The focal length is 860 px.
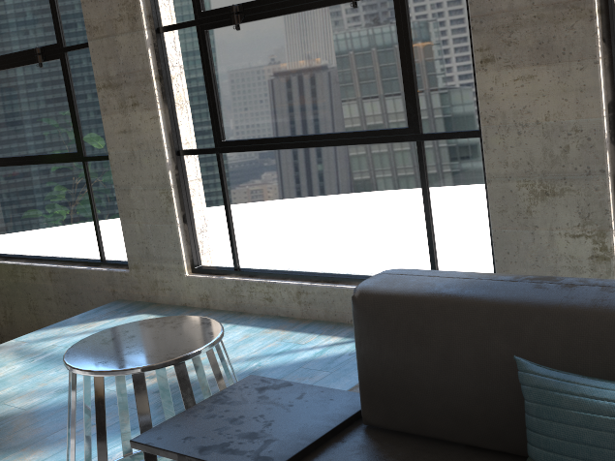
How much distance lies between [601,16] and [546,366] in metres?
1.75

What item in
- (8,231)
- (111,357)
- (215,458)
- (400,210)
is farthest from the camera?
(8,231)

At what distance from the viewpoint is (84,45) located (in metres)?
4.67

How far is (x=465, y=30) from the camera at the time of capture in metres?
3.27

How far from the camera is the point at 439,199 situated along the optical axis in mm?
3521

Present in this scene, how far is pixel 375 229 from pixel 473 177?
0.54 m

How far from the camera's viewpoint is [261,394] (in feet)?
6.97

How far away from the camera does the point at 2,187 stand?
18.1 ft

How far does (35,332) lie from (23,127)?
56.7 inches

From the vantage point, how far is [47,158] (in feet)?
16.8

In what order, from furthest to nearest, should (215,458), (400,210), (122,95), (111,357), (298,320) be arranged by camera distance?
(122,95) > (298,320) > (400,210) > (111,357) > (215,458)

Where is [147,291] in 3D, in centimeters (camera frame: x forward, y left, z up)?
(473, 88, -34)

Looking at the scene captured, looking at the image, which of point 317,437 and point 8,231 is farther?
point 8,231

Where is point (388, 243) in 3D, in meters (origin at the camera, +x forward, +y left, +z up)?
(3.73, -0.35, -0.06)

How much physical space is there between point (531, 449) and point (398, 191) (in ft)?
7.30

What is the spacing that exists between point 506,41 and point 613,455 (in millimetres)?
2045

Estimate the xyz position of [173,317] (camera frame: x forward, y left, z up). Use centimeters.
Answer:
(260, 41, -26)

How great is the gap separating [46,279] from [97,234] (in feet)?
1.92

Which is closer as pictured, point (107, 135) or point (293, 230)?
point (293, 230)

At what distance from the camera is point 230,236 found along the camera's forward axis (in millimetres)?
4311

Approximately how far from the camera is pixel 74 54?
4.75 metres

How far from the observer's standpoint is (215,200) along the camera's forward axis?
4331mm
